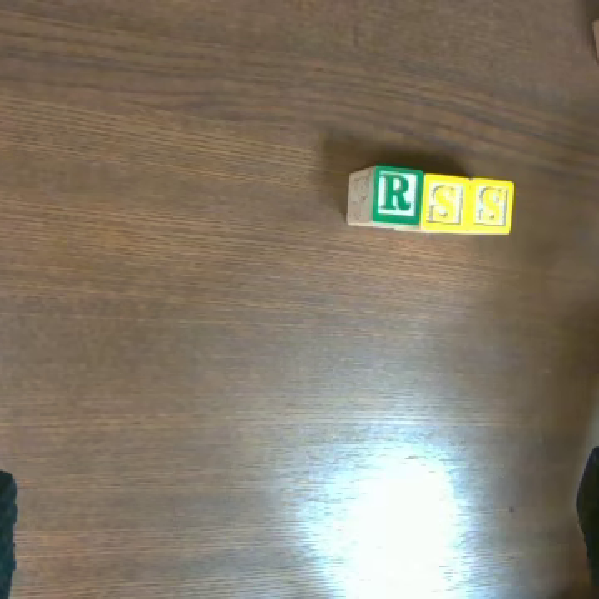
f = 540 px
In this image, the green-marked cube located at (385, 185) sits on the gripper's right.
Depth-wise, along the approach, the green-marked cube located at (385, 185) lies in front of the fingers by 215 millimeters.
